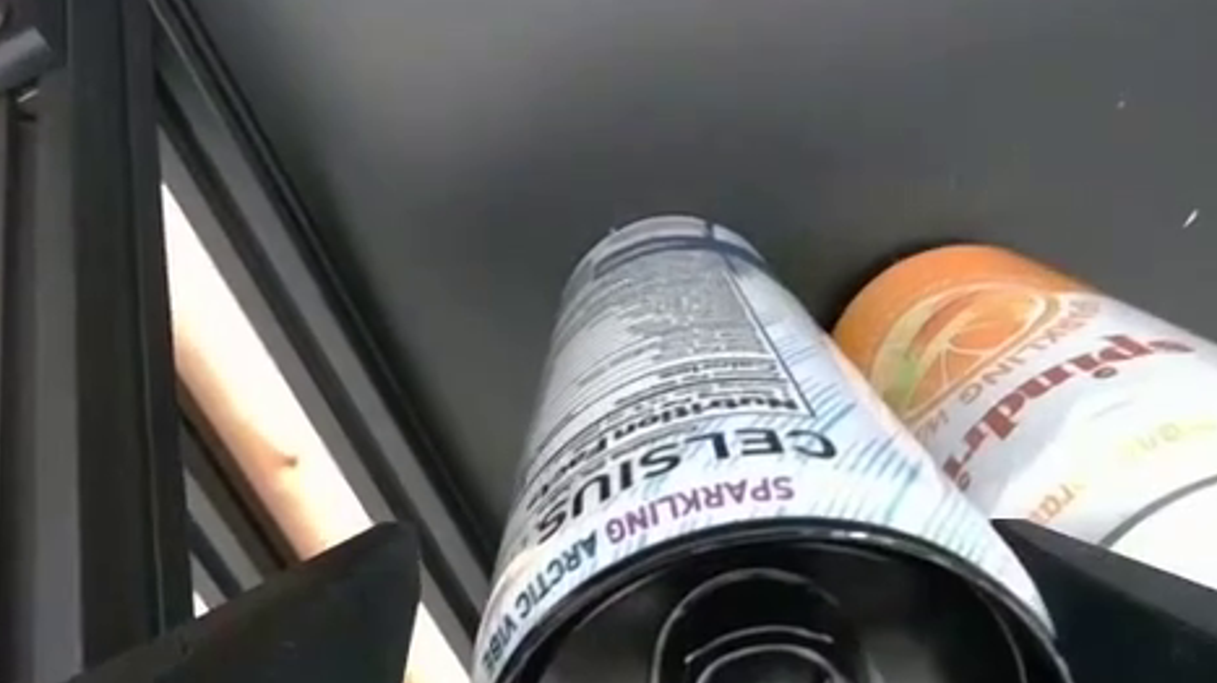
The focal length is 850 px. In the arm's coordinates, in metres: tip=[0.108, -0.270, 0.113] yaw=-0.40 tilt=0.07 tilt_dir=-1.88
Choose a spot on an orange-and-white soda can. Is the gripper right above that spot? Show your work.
Orange-and-white soda can: at (1108, 428)
Where the gripper would land: (697, 559)
Error right in the picture: about 0.061 m
Error up in the picture: about 0.010 m
Picture right, in the arm's axes = (cos(yaw), sin(yaw)) = (cos(-0.40), sin(-0.40)) = (0.921, -0.389)
Picture up, in the arm's axes = (-sin(yaw), cos(yaw)) = (0.389, 0.921)
Move = error right * picture right + error up * picture up = 0.061 * (0.921, -0.389) + 0.010 * (0.389, 0.921) = (0.060, -0.015) m
Goal = tip + move = (0.108, -0.270) + (0.060, -0.015) = (0.168, -0.285) m
Distance to move = sqrt(0.060^2 + (-0.015)^2) = 0.062 m
Lined up (within 0.02 m)? 0.062 >= 0.02, so no
